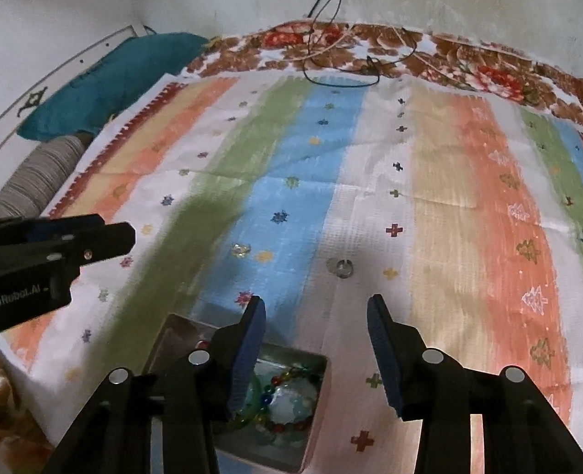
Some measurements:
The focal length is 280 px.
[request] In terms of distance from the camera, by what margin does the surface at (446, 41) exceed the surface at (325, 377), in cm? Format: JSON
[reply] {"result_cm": 42.6}
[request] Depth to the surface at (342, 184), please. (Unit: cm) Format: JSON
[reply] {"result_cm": 37.1}
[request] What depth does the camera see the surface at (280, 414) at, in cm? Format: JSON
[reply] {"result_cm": 20.9}
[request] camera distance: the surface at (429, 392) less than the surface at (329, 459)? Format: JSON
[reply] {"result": true}
